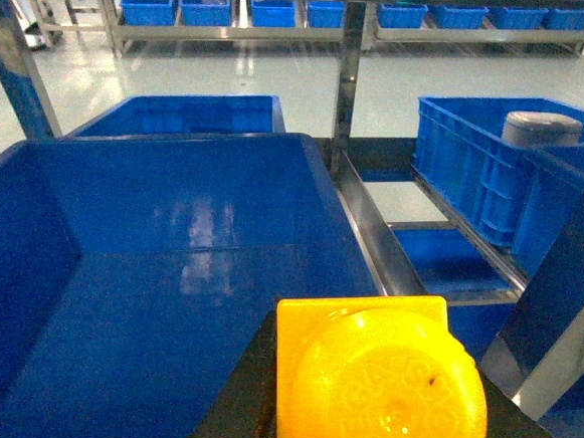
Q: Depth to the yellow block at column 379, row 389, please. A rough figure will do.
A: about 2 inches
Q: From where this photo was taken, how far away is the spot at column 176, row 199? A rough figure will do.
A: about 22 inches
Q: the depth at the spot at column 254, row 267? A rough figure will do.
A: about 22 inches
Q: Looking at this photo, what's the depth of the spot at column 43, row 93? A rough figure will do.
A: about 34 inches
Q: Tell me the distance between the camera and the spot at column 133, row 263. A rough figure will do.
A: about 22 inches
